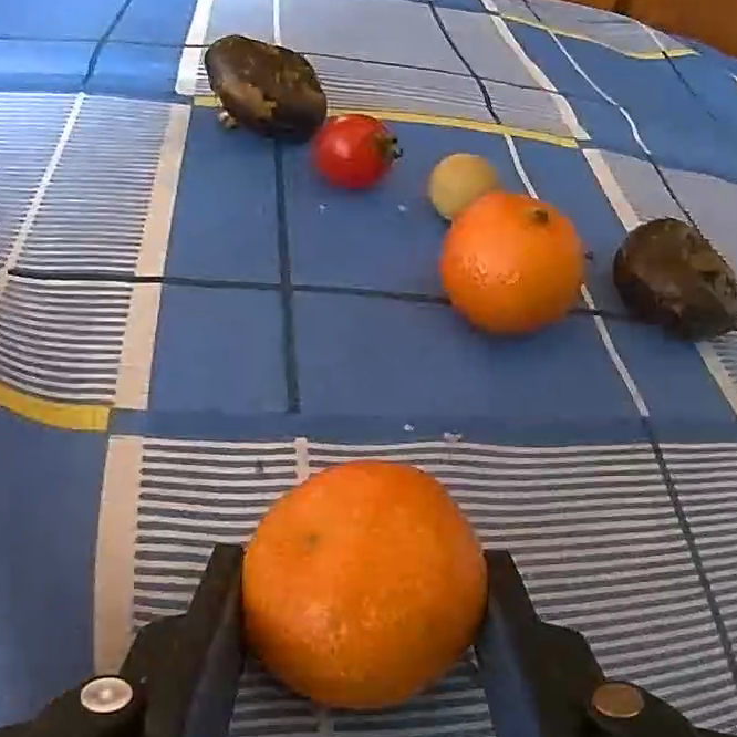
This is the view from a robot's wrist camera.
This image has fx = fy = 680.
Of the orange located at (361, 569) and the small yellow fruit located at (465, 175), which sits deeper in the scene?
the small yellow fruit
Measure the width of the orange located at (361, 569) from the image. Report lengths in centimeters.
Probably around 3.9 cm.
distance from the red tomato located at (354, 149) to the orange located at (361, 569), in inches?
About 6.0 in, straight-line.
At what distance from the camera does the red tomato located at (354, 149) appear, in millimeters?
The camera is 210 mm from the red tomato located at (354, 149).
